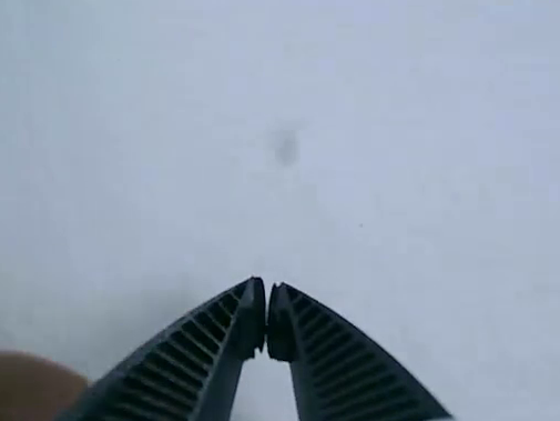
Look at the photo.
Give an estimate of the distance between pixel (47,97) and pixel (246,111).
[a] 9.2 cm
[b] 18.8 cm
Answer: [a]
What distance is pixel (47,97) from the camera at?
[a] 36.1 cm
[b] 14.7 cm
[c] 23.1 cm
Answer: [c]
In this picture, how far from the camera is pixel (48,212)?
[a] 39.1 cm
[b] 21.2 cm
Answer: [b]
the depth at pixel (173,136)?
[a] 22.4 cm
[b] 38.9 cm
[c] 67.4 cm
Answer: [a]
i need the depth for pixel (85,87)
[a] 15.6 cm
[b] 23.3 cm
Answer: [b]
what is distance of pixel (246,111) to the camera
[a] 33.2 cm
[b] 16.0 cm
[c] 23.0 cm
[d] 11.1 cm
Answer: [c]
